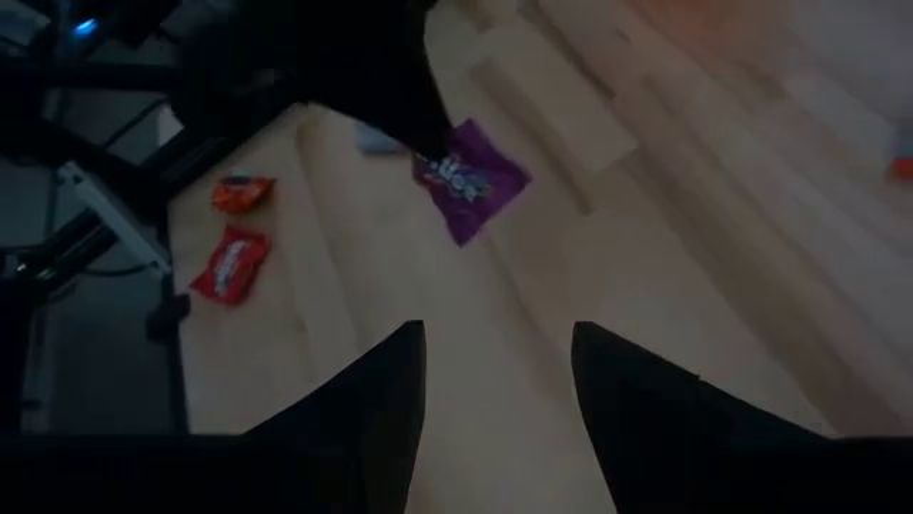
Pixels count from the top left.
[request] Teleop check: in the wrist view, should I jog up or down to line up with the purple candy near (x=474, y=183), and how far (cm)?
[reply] 0.6 centimeters up
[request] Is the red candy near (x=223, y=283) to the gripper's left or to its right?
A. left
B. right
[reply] A
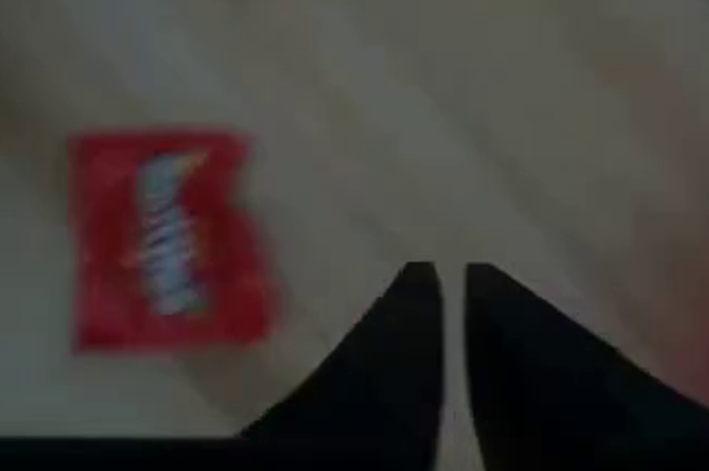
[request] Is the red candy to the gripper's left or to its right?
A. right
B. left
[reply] B
